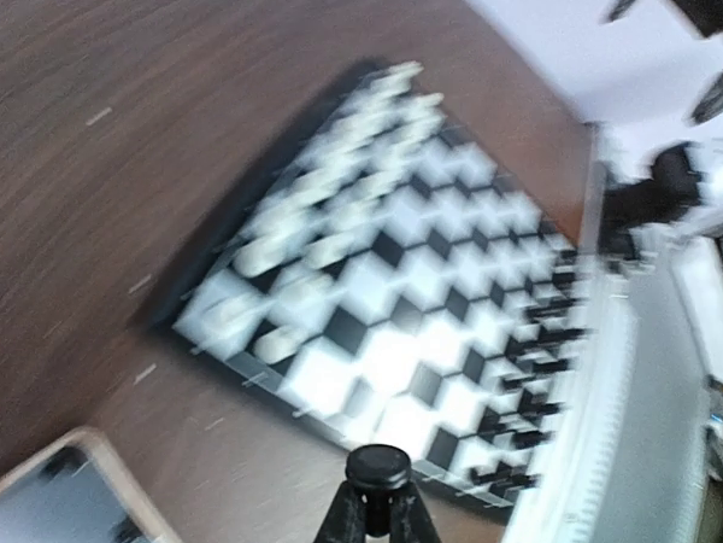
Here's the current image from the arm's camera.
Along the viewing direction, how far away is the spot at pixel [229, 216]? Tell me briefly. The depth is 219mm.
Which is at a greater distance from the camera, the spot at pixel [628, 42] or the spot at pixel [225, 502]? Tell me briefly. The spot at pixel [628, 42] is the more distant one.
Tell me the distance from the viewpoint to the spot at pixel [499, 425]. Tell me briefly. I'd say 272mm.
The spot at pixel [499, 425] and the spot at pixel [318, 209]: distance? Tell me briefly. approx 199mm
What distance separates the spot at pixel [582, 250] from the spot at pixel [628, 42]? Tell me briefly. About 349mm apart.
Pick the farther one: the spot at pixel [213, 251] or the spot at pixel [582, 250]. Tell me briefly. That would be the spot at pixel [582, 250].
Work out how far the spot at pixel [225, 502] is from the spot at pixel [229, 216]. Tell me briefly. Roughly 157mm in a straight line.
Let me know whether the spot at pixel [318, 209] is farther from the camera than 140mm. Yes
